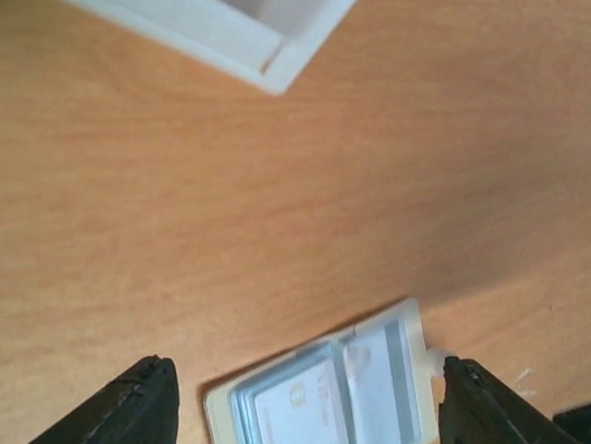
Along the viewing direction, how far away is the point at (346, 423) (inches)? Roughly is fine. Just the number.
12
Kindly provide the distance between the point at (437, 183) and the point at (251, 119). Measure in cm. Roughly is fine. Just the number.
15
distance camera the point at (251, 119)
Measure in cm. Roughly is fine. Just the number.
27
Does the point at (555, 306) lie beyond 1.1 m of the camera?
no
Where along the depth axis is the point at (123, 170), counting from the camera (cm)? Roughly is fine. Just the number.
24
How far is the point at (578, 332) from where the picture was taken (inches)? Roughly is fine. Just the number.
19
